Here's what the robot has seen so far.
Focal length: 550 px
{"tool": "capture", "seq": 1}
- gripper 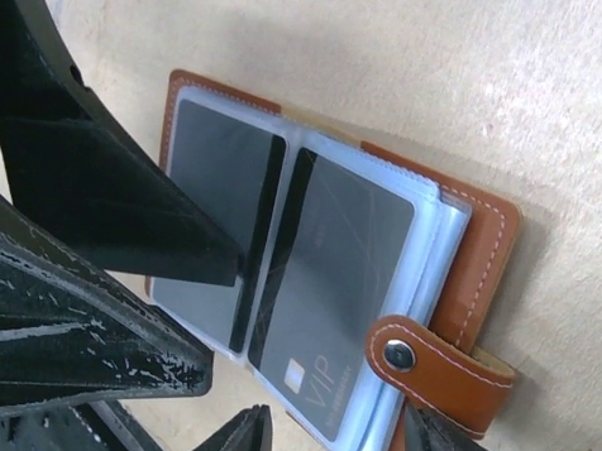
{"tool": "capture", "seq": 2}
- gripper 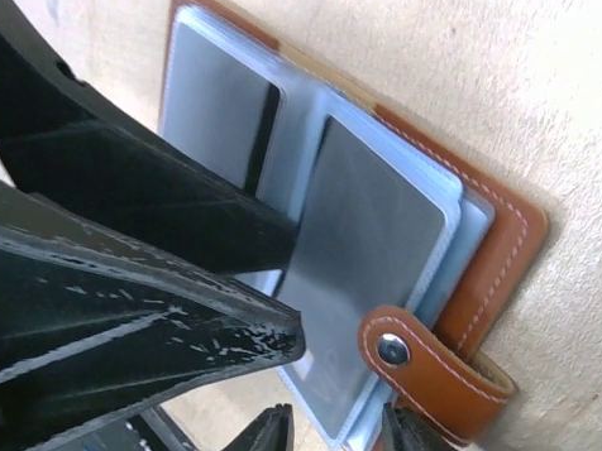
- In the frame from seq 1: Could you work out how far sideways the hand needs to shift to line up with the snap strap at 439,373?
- Right: 27 millimetres
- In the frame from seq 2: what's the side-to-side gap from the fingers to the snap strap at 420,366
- Right: 20 millimetres
